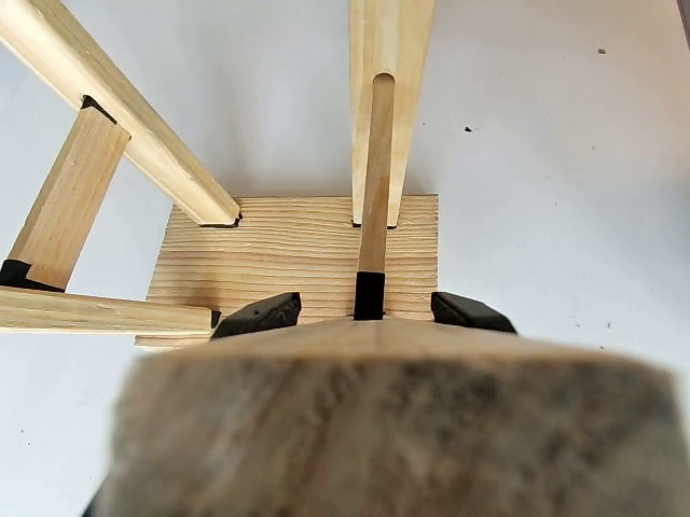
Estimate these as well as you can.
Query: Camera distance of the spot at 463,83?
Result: 31.4 cm
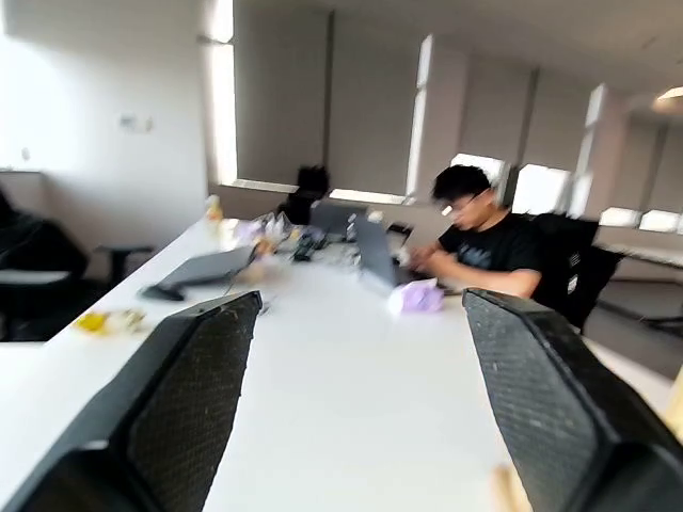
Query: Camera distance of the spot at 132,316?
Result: 59.2 cm
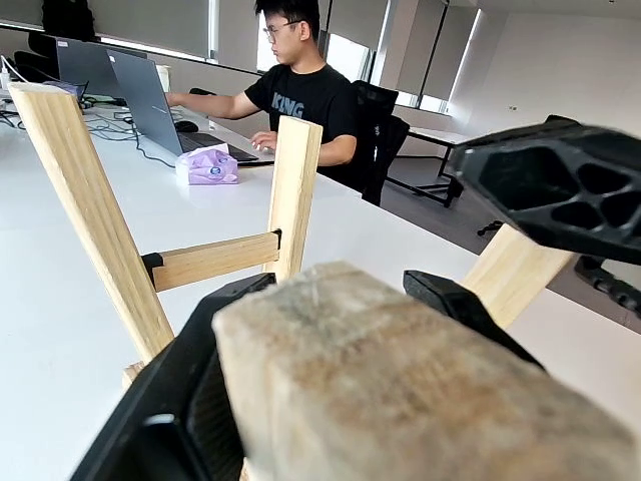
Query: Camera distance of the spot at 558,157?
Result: 6.5 cm
